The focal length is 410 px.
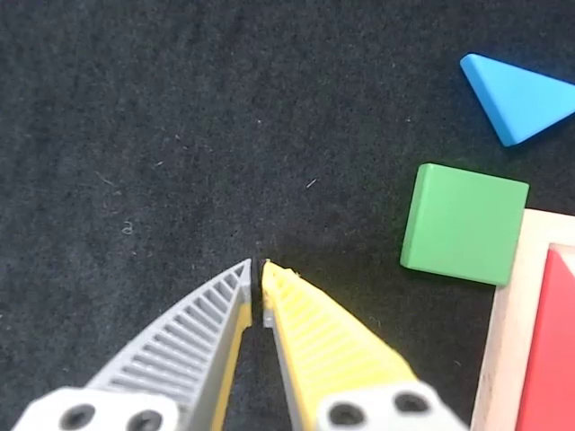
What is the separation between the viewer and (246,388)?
0.468 ft

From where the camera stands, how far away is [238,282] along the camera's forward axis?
118 mm

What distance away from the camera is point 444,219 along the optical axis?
0.14m

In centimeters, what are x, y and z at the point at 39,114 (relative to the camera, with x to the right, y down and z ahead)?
(-8.2, -3.3, 14.1)

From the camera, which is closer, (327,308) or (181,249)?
(327,308)

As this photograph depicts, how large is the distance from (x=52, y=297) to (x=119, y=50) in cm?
8.8

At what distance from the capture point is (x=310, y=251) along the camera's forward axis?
143 millimetres

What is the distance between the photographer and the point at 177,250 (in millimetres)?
142

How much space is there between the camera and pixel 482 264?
136mm

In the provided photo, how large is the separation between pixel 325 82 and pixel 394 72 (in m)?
0.03

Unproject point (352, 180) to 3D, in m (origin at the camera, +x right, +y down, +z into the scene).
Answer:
(0.026, -0.011, 0.144)

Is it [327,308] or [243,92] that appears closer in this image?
[327,308]

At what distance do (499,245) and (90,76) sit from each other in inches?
5.89

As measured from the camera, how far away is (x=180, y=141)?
142mm

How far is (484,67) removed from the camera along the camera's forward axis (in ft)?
0.45

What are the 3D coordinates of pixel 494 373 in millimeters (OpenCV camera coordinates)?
(74, 56, 140)

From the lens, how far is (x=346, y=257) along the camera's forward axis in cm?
14.3

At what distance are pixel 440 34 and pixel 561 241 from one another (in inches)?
3.26

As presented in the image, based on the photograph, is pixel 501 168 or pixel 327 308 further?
pixel 501 168
